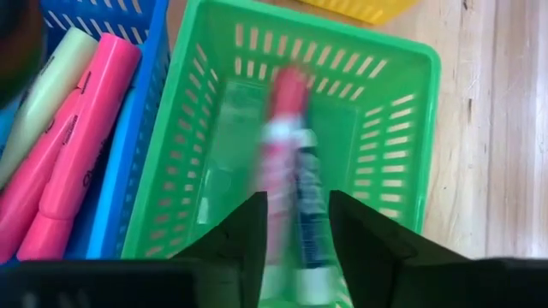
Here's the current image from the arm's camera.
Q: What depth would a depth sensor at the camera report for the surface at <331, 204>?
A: 10.1 centimetres
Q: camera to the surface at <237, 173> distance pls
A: 16.4 centimetres
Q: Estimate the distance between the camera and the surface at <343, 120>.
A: 17.3 centimetres
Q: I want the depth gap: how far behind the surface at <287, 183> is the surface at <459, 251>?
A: 3.0 centimetres
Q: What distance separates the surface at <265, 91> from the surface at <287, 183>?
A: 6.1 centimetres
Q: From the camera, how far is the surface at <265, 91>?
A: 17.0 centimetres
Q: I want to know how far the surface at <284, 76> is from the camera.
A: 15.0 centimetres
